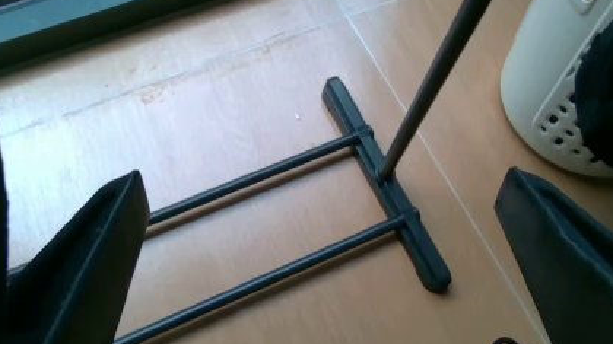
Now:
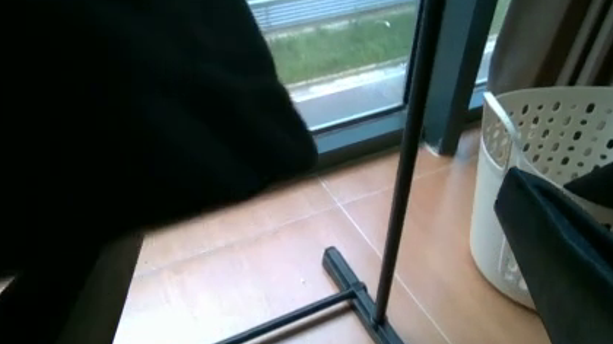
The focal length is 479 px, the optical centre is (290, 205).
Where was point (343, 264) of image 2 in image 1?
[348, 101]
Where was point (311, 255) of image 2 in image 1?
[309, 85]
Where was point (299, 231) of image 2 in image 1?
[296, 51]
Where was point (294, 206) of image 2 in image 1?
[290, 16]
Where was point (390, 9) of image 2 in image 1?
out of view
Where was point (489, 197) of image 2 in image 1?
[554, 34]
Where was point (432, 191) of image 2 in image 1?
hidden
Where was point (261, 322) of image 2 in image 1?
[248, 168]
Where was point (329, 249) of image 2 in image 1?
[331, 80]
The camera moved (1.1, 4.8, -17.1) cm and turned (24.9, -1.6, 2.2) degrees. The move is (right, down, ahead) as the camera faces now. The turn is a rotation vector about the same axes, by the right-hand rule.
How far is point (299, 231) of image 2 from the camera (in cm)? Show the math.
Same point in image 1: (296, 51)
Lens distortion: small
Without the rotation = (296, 51) rotated by (-24.9, 1.6, -2.2) degrees = (307, 264)
Parallax in y = 264 - 231 = 33 px
Pixels from centre = 264 - 205 = 59 px
Depth = (focal length × move down - pixels from centre × move ahead) / parallax = (479 × 4.8 - 59 × (-17.1)) / 33 = (2299.2 - (-1008.9)) / 33 = 3308.1 / 33 = 100.2 cm
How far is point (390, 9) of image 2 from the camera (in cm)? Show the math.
Same point in image 1: out of view, so can't triangulate
Depth ≈ 107.7 cm
